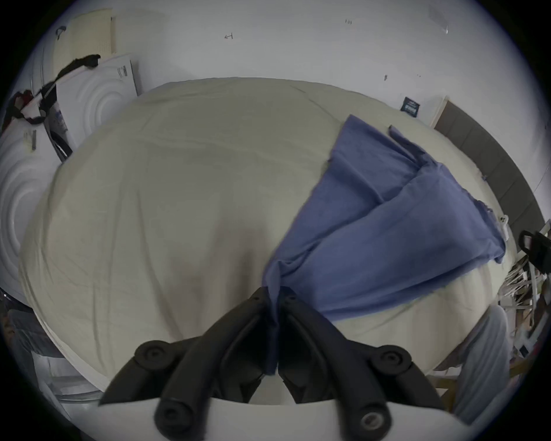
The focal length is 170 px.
- Can you see whether the spot at pixel <383, 313> or the spot at pixel <269, 79> is farther from the camera?
a: the spot at pixel <269, 79> b: the spot at pixel <383, 313>
- a: the spot at pixel <269, 79>
- What's the length of the vector from the spot at pixel <343, 108> to the spot at pixel <233, 131>?
a: 361 mm b: 211 mm
- a: 361 mm
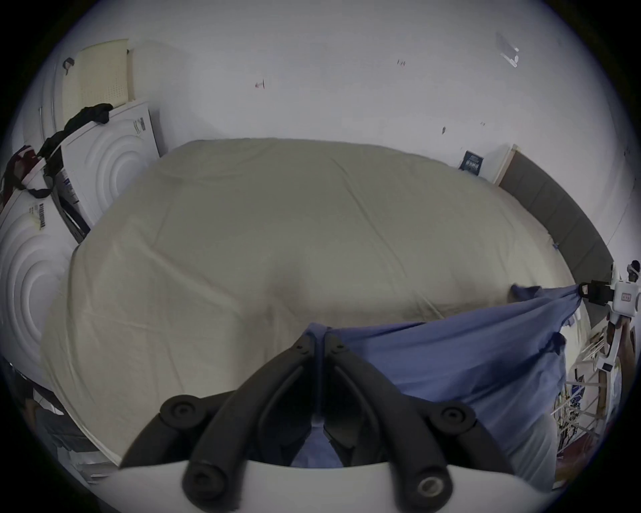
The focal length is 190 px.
- Can you see whether the spot at pixel <413, 163> or the spot at pixel <163, 328> is farther from the camera?
a: the spot at pixel <163, 328> b: the spot at pixel <413, 163>
- b: the spot at pixel <413, 163>
- What's the length of the vector from the spot at pixel <364, 102> to the spot at pixel <238, 312>?
a: 1913 mm b: 973 mm
- b: 973 mm
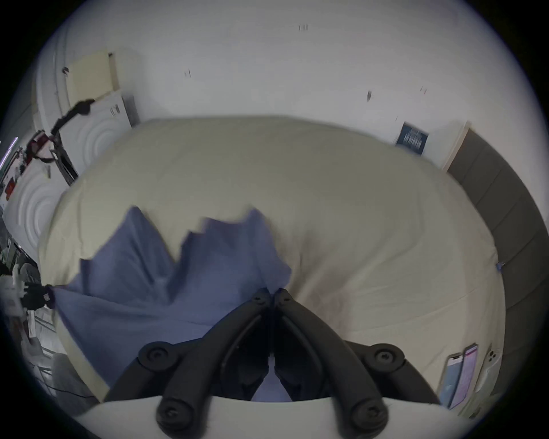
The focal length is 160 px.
- Can you see whether the spot at pixel <239, 123> or the spot at pixel <377, 203> is farther from the camera?
a: the spot at pixel <377, 203> b: the spot at pixel <239, 123>
- b: the spot at pixel <239, 123>
- What's the length of the vector from the spot at pixel <239, 123> to the spot at pixel <377, 203>?
a: 570 mm b: 1043 mm
- a: 570 mm
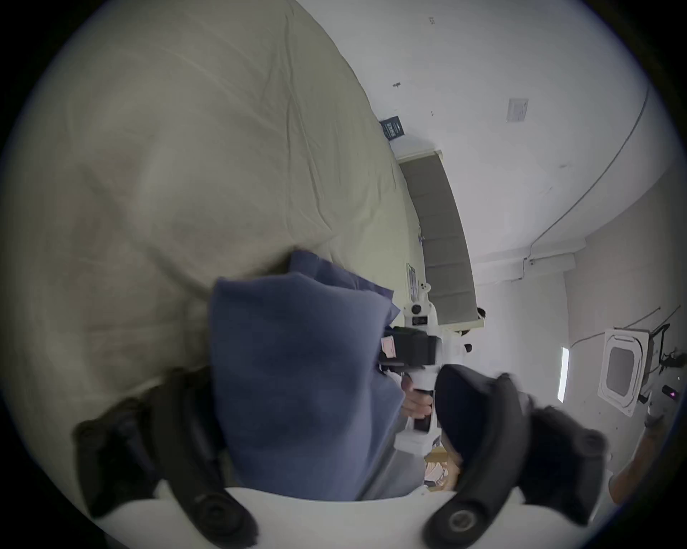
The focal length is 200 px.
- Can you see whether the spot at pixel <405, 170> or the spot at pixel <503, 223> is farther from the camera?
a: the spot at pixel <503, 223> b: the spot at pixel <405, 170>
- a: the spot at pixel <503, 223>
- What's the length of the vector from the spot at pixel <393, 238> to the spot at pixel <301, 216>?
a: 271 mm b: 385 mm
- b: 385 mm
